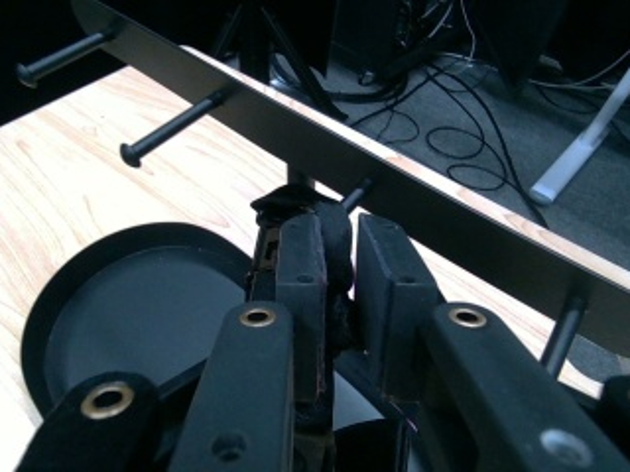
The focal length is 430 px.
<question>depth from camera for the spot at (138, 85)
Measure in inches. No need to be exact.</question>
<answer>19 inches from the camera.</answer>
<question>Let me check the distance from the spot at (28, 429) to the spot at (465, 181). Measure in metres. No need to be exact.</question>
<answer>It's about 1.30 metres.</answer>
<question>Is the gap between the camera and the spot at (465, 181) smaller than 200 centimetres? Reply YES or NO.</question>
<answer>YES</answer>
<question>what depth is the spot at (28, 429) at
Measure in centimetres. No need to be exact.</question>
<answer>25 centimetres.</answer>
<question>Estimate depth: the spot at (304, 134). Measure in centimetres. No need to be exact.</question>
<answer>Its depth is about 14 centimetres.</answer>
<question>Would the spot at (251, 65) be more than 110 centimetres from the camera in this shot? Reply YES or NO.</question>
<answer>YES</answer>
